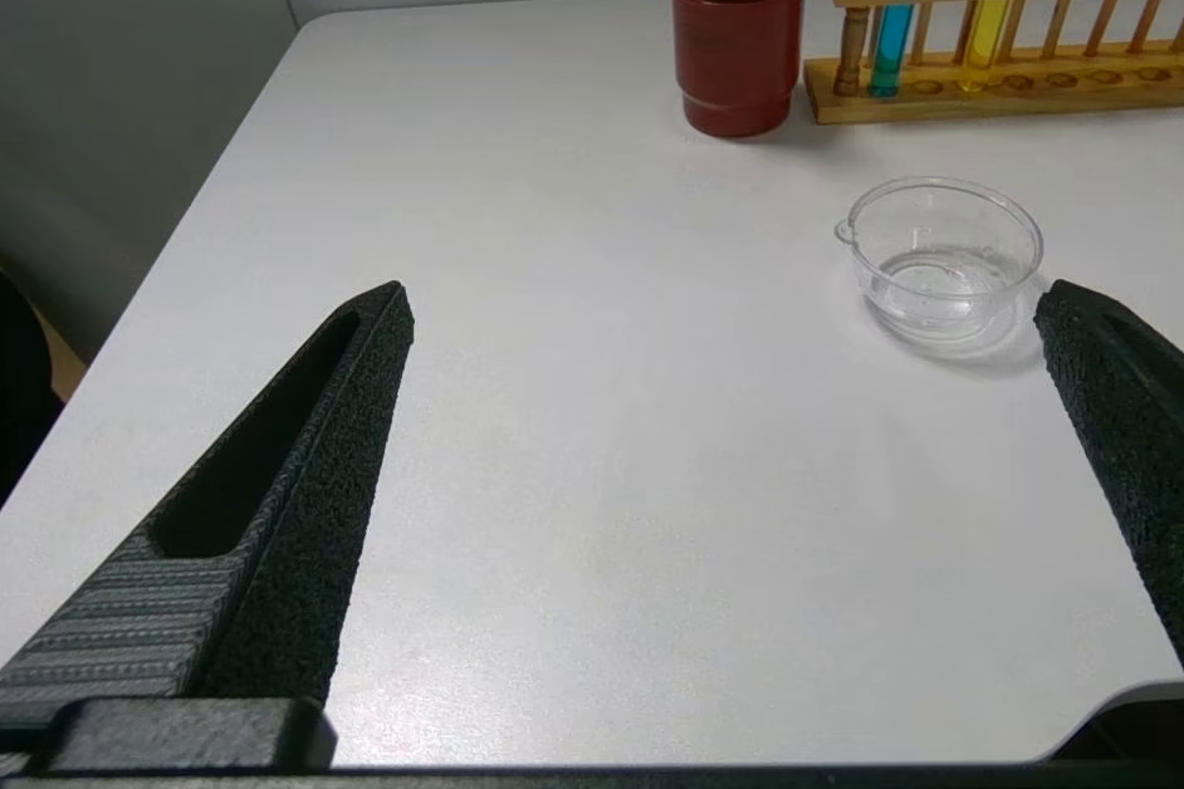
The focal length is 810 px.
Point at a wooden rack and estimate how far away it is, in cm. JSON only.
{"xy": [1090, 74], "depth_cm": 51.4}
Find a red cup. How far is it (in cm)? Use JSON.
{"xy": [738, 30], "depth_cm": 46.1}
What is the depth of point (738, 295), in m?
0.41
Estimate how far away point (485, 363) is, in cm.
39.0
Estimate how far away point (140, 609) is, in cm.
6.9
